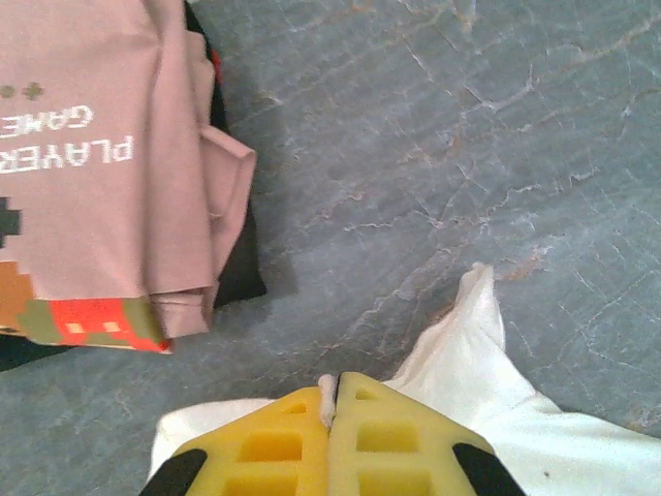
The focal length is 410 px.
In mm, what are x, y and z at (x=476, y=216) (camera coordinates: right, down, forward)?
(92, -20, 246)

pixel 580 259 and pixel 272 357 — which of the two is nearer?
pixel 580 259

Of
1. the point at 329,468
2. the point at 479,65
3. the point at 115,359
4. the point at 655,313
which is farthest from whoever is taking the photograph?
the point at 115,359

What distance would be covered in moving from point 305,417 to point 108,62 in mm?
226

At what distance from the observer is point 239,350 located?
27.5 centimetres

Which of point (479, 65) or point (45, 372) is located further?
point (45, 372)

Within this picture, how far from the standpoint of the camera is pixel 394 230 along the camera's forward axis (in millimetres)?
258

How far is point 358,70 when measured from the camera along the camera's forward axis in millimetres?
276

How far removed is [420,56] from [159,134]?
17.3 centimetres

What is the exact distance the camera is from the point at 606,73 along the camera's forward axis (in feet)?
0.774

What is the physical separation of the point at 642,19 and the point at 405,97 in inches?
5.50

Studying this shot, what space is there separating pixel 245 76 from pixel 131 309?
186 millimetres

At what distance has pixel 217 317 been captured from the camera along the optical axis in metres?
0.282

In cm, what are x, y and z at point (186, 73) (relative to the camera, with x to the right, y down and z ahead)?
(-7.7, -9.7, 22.4)

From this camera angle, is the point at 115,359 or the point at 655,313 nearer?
the point at 655,313

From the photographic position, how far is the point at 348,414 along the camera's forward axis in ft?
0.232

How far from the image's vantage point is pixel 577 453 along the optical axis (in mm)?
203

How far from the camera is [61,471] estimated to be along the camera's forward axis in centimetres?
30.0

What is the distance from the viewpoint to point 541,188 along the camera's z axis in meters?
0.238

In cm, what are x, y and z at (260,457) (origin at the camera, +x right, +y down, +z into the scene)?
(-1.1, 3.5, 6.8)

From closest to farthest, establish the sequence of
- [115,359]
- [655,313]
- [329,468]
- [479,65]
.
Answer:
[329,468] < [655,313] < [479,65] < [115,359]

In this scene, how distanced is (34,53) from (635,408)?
0.380 metres

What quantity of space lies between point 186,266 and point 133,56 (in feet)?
0.380
